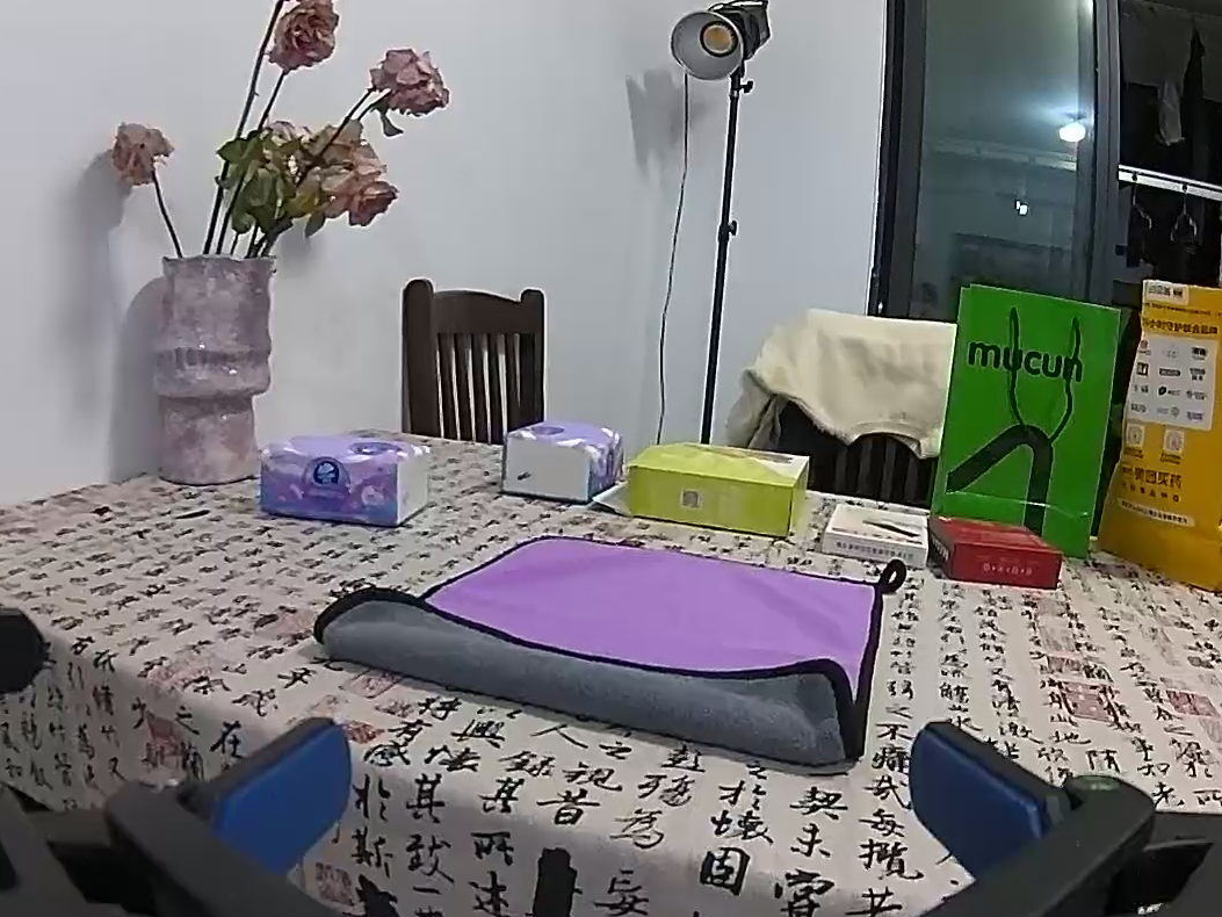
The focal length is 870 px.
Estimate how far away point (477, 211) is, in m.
1.47
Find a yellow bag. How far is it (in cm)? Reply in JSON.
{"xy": [1194, 490], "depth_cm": 75.4}
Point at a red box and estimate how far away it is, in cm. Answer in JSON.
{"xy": [968, 548], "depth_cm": 71.9}
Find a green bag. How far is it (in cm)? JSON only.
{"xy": [1033, 360], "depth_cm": 81.8}
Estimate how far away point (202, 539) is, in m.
0.66
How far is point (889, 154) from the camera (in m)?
2.18
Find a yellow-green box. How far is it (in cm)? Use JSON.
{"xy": [685, 479], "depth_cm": 83.6}
